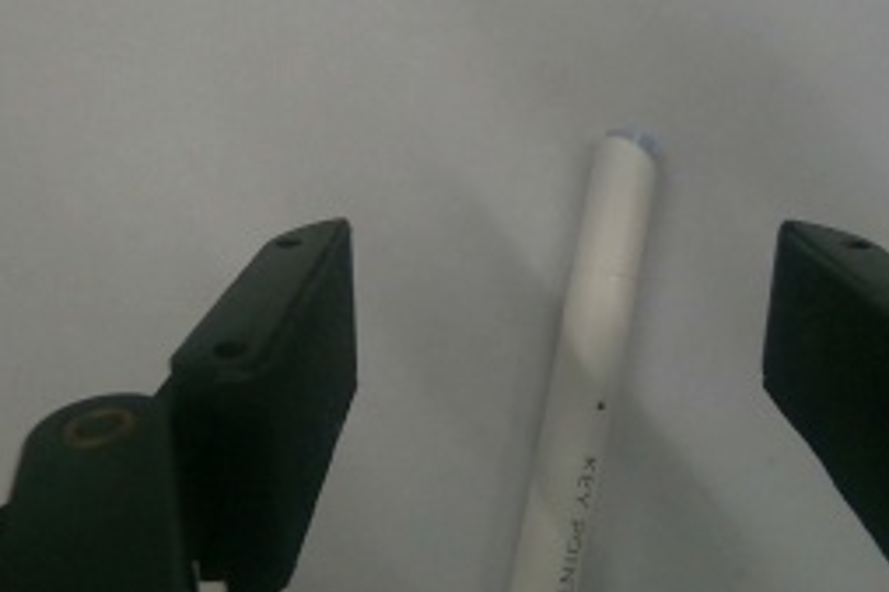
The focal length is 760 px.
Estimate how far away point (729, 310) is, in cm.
15.4
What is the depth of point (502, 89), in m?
0.160
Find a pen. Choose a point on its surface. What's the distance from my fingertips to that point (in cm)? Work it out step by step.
Where the fingertips would meet: pixel (538, 268), depth: about 11.2 cm
Pen: pixel (575, 450), depth: about 14.0 cm
Ahead = object depth - fingertip depth = 14.0 - 11.2 = 2.8 cm
Right of the fingertips: about 0.9 cm
Down from the fingertips: about 3.5 cm
Total distance = sqrt(ahead^2 + right^2 + down^2) = sqrt(2.8^2 + 0.9^2 + 3.5^2) = 4.6 cm
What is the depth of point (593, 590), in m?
0.147
